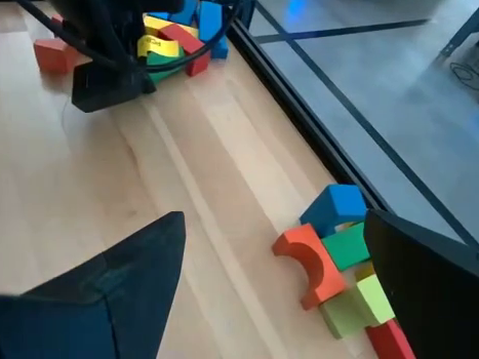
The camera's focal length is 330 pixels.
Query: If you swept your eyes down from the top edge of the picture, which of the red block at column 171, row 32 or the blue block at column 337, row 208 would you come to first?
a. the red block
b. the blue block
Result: a. the red block
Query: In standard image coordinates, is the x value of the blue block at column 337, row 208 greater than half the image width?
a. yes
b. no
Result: a. yes
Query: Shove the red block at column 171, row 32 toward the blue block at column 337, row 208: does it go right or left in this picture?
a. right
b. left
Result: a. right
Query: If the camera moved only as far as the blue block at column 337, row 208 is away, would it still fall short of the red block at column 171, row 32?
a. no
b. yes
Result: b. yes
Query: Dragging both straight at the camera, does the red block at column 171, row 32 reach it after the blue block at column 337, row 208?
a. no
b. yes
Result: b. yes
